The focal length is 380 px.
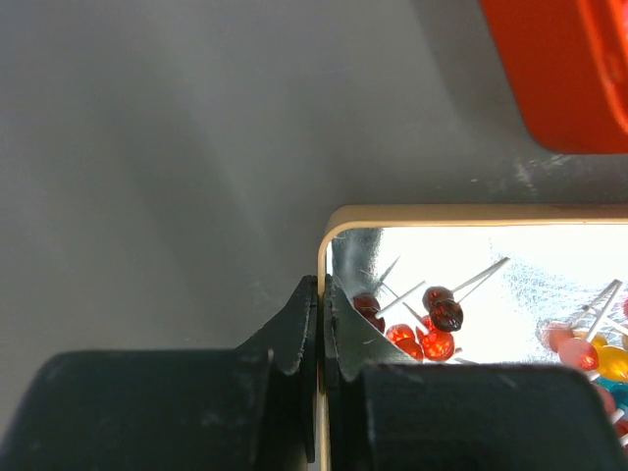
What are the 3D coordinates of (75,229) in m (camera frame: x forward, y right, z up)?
(0.175, -0.112, 0.003)

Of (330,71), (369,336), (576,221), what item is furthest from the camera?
(330,71)

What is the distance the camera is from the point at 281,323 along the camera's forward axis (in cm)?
9.7

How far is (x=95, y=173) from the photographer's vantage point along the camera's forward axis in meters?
0.169

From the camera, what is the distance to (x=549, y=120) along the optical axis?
0.136 m

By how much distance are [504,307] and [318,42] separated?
5.31 inches

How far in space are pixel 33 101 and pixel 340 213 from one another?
142 millimetres

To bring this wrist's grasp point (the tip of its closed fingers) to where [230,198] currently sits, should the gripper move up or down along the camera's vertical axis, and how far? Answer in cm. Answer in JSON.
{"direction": "up", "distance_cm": 3.5}

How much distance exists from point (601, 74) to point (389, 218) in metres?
0.070

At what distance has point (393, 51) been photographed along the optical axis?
151 mm

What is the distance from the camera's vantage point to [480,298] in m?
0.163

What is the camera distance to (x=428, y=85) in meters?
0.153

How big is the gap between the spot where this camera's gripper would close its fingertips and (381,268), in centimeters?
2.9

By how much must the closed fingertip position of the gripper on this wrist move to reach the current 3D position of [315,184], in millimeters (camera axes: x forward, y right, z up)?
(14, -2, 41)

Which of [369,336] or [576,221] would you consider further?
[576,221]

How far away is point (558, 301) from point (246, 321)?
0.450 ft

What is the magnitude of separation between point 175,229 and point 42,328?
0.286 ft

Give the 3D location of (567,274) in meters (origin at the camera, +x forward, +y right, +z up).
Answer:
(0.159, 0.104, -0.016)

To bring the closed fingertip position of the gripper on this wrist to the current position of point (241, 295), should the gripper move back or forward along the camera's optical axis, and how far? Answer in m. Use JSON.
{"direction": "forward", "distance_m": 0.026}

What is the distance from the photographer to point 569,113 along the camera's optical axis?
12.2 cm

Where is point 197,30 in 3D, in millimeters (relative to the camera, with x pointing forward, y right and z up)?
(154, -49, 83)

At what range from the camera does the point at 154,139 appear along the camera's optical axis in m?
0.164

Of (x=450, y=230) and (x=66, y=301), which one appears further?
(x=66, y=301)

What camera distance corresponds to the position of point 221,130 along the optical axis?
0.162m

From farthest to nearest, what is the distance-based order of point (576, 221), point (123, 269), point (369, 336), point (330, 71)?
point (123, 269) → point (330, 71) → point (576, 221) → point (369, 336)

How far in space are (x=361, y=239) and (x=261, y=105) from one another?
0.069m

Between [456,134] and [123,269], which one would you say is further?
[123,269]
